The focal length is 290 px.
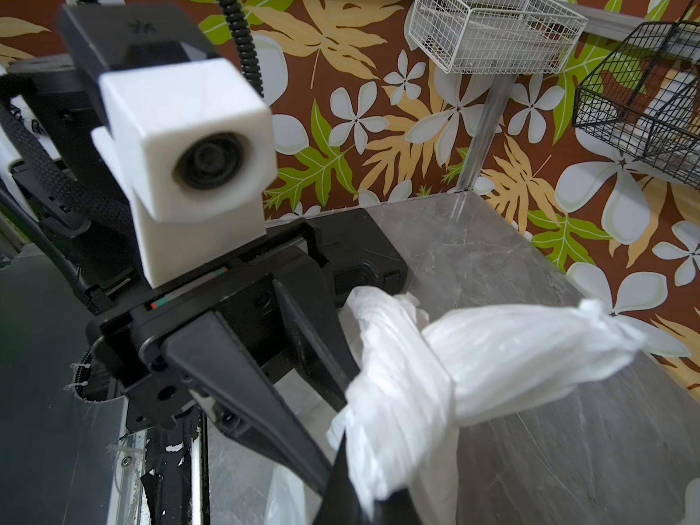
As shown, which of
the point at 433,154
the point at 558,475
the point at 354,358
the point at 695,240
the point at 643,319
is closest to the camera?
the point at 354,358

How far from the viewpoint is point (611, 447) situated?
1.296 ft

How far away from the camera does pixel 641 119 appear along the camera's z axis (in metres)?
0.472

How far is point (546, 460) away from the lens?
1.250 feet

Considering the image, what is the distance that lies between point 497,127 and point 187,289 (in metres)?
0.845

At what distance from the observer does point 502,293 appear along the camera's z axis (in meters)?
0.574

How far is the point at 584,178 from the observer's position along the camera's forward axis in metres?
0.579

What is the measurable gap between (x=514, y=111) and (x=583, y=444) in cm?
65.6

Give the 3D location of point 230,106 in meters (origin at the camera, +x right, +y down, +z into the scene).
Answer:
(-0.030, -0.036, 0.075)

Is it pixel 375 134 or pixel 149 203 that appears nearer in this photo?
pixel 149 203

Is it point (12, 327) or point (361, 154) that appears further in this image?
point (361, 154)

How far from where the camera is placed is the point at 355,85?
0.594 metres

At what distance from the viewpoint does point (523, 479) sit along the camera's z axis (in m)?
0.365

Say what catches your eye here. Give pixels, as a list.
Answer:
- knot [398,381]

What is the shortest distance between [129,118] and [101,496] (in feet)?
1.456

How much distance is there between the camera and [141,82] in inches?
2.59

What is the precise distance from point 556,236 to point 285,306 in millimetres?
732

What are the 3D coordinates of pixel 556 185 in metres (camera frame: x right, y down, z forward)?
(0.462, -0.161, 0.636)
